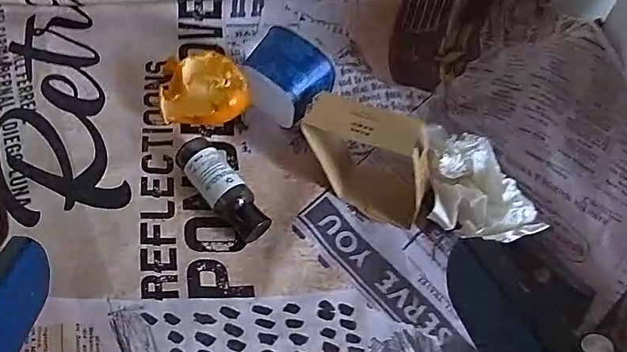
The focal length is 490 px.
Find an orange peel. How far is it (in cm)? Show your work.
Location: (204, 91)
Endpoints: (159, 88), (249, 88)
Apparent size = 249 - 159 = 90 px
Physical size: about 6.3 cm
Distance from the camera = focal length * physical size / apparent size = 490 * 6.3 / 90 = 34.3 cm
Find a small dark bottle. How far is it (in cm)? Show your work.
Location: (223, 186)
Endpoints: (187, 141), (261, 236)
Apparent size = sqrt((261 - 187)^2 + (236 - 141)^2) = 120 px
Physical size: about 7.7 cm
Distance from the camera = focal length * physical size / apparent size = 490 * 7.7 / 120 = 31.4 cm
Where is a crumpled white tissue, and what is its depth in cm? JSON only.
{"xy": [481, 186], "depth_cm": 29.4}
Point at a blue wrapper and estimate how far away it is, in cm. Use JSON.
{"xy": [291, 71], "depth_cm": 32.4}
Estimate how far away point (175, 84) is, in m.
0.332
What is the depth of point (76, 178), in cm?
30.2
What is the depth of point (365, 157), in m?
0.334
